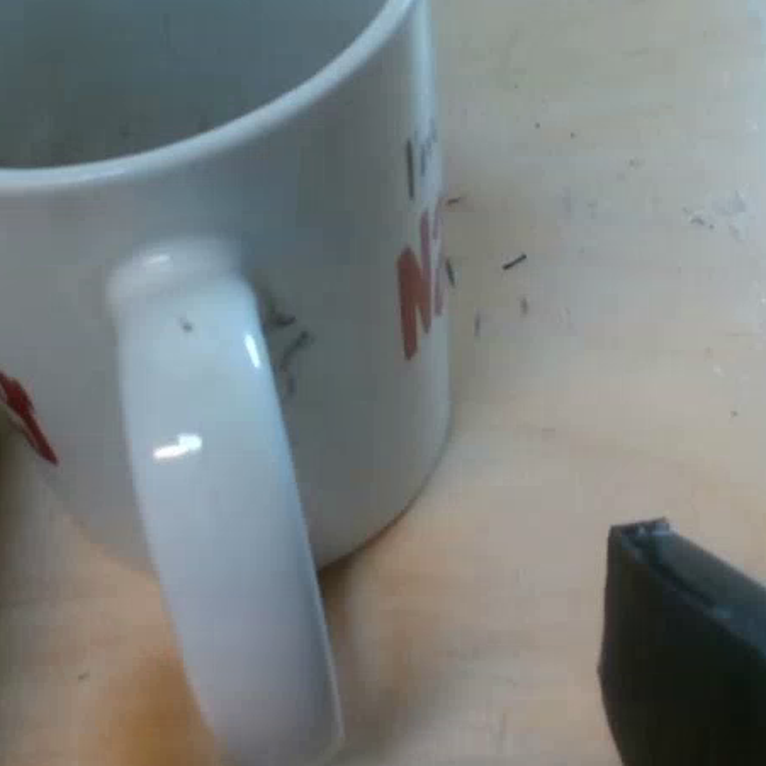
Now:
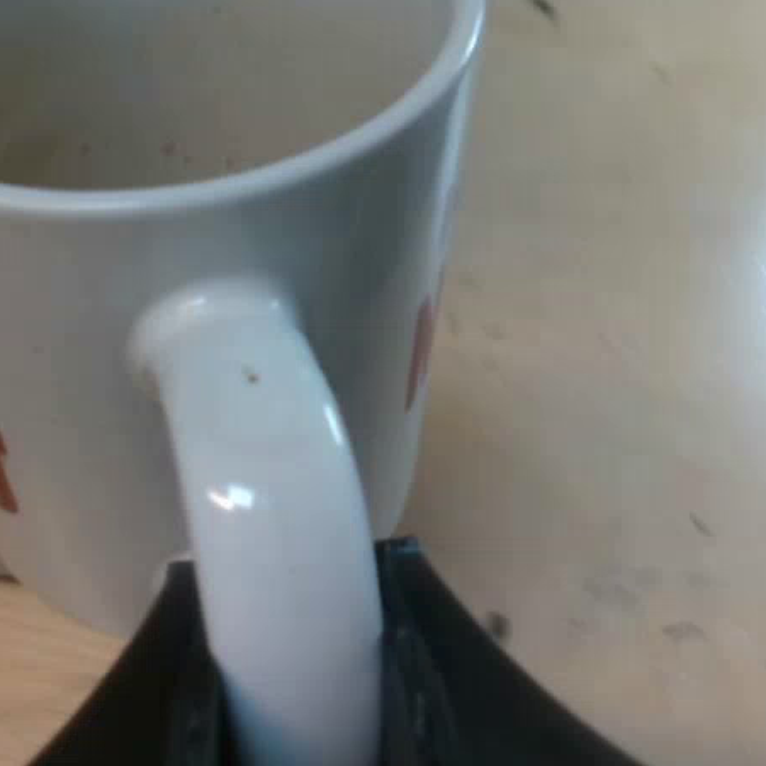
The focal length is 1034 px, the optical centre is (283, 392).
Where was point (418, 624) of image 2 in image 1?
on the gripper
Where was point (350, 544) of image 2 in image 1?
moved
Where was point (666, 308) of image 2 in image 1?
[764, 112]
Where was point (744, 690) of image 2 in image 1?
out of view
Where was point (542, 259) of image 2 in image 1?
[549, 104]
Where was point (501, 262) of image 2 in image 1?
[490, 128]
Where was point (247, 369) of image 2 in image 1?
moved
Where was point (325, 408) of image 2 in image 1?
moved
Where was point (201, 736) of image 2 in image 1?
on the gripper
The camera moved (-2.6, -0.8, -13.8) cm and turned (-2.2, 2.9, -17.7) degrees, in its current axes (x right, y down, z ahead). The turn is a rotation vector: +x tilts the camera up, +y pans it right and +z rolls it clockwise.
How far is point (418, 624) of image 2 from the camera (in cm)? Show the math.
Match in image 1: it moves with the camera, so can't triangulate
Estimated depth ≈ 8.8 cm
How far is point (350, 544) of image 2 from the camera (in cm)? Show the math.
Match in image 1: it moved, so can't triangulate
Estimated depth ≈ 9.0 cm
